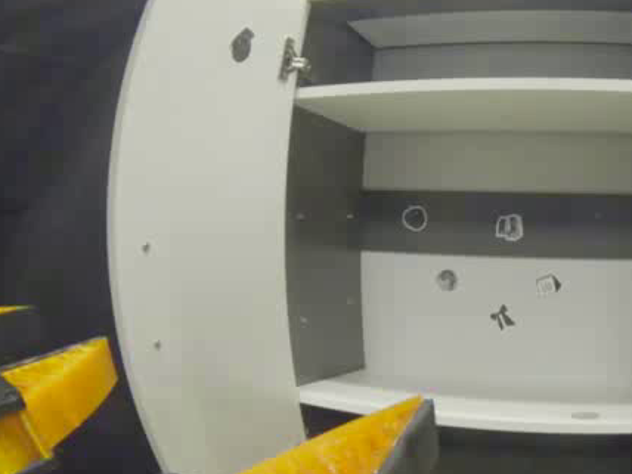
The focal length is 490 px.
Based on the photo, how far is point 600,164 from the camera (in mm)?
654

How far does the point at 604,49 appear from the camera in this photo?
0.608 m

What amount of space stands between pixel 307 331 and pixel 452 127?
1.441 feet

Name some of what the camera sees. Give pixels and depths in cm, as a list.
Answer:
- shoe cabinet (492, 194): 74.8 cm

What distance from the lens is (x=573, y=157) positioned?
2.219 ft

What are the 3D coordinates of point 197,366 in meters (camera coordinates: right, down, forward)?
(-0.135, 0.145, 0.470)

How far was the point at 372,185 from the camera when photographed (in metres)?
0.854

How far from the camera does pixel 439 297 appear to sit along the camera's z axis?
802mm

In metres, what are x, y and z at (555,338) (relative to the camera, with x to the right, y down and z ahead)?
(0.389, 0.202, 0.703)

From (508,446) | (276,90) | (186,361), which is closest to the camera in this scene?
(186,361)

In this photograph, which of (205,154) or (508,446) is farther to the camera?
(508,446)

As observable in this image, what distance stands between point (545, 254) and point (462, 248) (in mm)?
142

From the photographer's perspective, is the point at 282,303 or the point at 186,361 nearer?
the point at 186,361

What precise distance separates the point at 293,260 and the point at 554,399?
438mm

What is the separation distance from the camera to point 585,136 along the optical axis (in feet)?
2.183

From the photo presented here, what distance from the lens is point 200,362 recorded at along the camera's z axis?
0.473 m

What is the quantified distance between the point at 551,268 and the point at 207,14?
25.87 inches

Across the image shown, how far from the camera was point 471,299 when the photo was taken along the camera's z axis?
773mm
